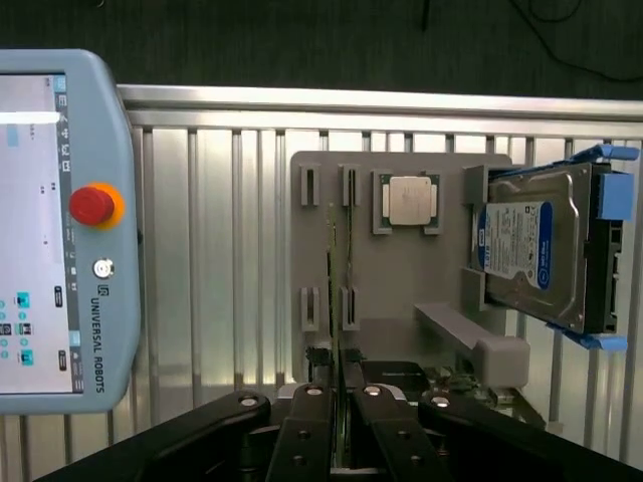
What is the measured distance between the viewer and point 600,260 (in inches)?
8.89

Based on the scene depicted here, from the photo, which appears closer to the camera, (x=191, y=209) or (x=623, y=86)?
(x=191, y=209)

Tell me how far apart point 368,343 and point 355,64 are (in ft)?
3.416

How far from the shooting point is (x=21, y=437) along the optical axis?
0.362 meters

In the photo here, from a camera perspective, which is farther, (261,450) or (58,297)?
(58,297)

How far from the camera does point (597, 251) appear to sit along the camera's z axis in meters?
0.225

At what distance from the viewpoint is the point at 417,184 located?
1.153ft

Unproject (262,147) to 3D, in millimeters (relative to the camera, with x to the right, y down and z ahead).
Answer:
(-53, -91, 364)

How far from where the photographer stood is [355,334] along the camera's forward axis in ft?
1.208

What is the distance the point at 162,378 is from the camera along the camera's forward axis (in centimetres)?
37.1

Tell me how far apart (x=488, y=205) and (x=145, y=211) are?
0.995ft

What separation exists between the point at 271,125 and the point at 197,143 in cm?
7.0

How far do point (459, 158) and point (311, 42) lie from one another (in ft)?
3.211

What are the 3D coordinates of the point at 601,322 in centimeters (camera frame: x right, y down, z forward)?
(16.4, 4.5, 22.8)

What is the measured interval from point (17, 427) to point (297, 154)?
0.360m

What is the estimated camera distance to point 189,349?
14.61 inches

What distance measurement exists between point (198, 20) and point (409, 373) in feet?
3.960

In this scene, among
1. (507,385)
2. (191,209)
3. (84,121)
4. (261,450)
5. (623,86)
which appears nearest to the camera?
(261,450)

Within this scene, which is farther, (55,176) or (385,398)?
(55,176)

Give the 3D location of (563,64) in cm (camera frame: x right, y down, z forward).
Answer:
(77.1, -57.6, 124.3)

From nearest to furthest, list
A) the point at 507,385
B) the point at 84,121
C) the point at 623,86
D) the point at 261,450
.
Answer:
1. the point at 261,450
2. the point at 507,385
3. the point at 84,121
4. the point at 623,86

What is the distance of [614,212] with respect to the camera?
0.721 ft

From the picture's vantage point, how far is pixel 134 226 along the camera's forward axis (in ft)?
1.052
